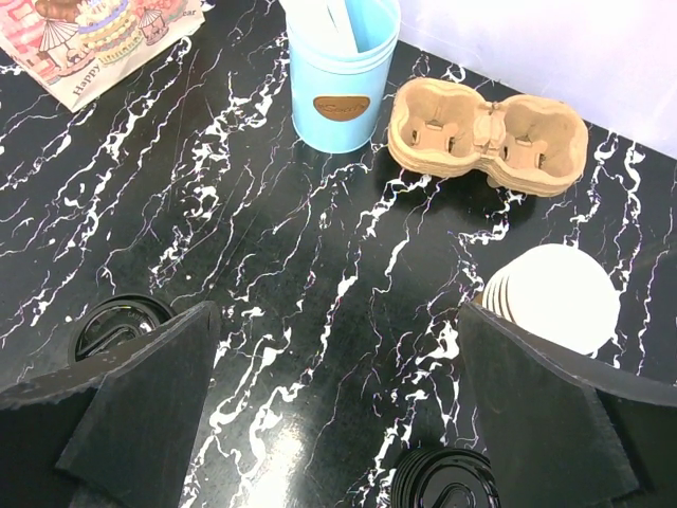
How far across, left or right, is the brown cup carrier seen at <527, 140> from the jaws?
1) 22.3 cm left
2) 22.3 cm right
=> 2
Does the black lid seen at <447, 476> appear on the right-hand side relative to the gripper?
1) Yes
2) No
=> 1
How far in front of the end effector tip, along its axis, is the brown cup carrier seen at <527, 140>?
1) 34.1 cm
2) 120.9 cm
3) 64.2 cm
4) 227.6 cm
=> 1
